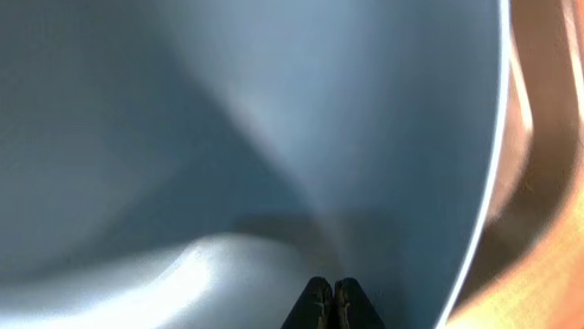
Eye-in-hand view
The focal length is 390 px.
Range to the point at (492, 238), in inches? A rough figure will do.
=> The camera is 6in from the point at (492, 238).
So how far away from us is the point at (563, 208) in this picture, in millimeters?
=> Around 153mm.
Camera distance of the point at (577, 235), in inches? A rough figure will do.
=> About 6in from the camera.
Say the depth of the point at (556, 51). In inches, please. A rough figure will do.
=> Roughly 5in from the viewpoint.
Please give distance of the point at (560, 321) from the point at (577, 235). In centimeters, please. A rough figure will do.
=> That's roughly 5cm.
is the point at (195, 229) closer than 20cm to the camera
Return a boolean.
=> True
